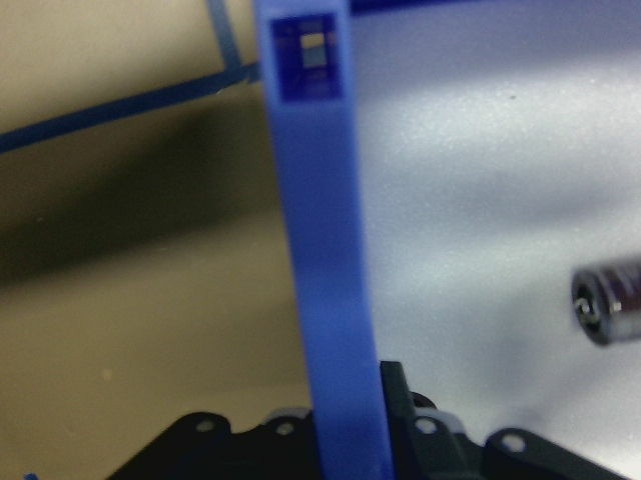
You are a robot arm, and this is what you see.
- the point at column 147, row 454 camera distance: 10.2 cm
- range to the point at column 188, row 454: 10.2 cm
